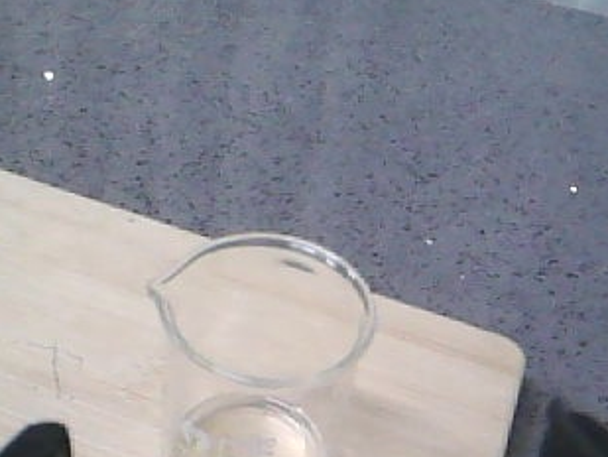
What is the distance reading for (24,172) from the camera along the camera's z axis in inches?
14.78

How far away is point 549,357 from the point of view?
33.0 cm

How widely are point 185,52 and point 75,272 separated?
7.35 inches

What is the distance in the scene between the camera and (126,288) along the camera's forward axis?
306 mm

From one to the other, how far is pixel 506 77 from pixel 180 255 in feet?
0.773

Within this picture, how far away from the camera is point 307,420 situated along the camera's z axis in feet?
0.725

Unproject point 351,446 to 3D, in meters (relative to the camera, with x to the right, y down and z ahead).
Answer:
(0.013, 0.060, 0.266)

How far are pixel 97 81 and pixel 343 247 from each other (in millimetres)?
148

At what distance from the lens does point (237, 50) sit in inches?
18.69

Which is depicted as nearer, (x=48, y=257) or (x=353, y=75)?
(x=48, y=257)

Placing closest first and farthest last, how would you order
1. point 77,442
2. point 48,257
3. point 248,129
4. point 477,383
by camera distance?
point 77,442 < point 477,383 < point 48,257 < point 248,129

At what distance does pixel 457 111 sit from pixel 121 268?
0.205m

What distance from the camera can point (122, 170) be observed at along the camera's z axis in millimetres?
385

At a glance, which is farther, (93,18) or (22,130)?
(93,18)

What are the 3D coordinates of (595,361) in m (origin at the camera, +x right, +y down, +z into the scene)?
(0.100, 0.046, 0.331)

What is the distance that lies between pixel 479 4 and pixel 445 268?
0.801ft

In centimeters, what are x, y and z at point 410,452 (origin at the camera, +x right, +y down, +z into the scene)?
(2.9, 6.2, 26.6)

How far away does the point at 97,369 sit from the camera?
27.9cm

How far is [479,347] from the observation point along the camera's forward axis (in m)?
0.303

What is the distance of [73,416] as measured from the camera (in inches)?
10.39

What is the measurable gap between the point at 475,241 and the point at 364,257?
0.155 ft

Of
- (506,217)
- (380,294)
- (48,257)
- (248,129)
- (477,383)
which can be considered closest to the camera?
(477,383)

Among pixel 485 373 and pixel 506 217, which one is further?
pixel 506 217
